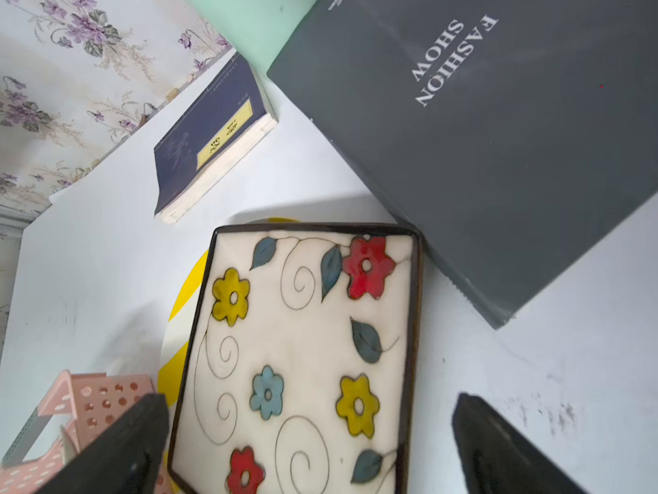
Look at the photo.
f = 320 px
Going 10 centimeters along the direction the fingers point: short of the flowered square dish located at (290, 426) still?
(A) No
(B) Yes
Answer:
A
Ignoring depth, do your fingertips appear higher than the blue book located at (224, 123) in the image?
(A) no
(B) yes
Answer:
A
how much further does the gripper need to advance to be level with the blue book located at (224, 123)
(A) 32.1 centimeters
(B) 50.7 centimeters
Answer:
A
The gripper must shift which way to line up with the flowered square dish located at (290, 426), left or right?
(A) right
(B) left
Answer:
B
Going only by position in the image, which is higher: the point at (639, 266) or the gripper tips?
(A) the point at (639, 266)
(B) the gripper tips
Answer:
A
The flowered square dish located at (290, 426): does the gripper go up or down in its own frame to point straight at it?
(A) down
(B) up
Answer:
A
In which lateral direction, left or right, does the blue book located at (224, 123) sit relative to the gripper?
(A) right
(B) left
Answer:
B
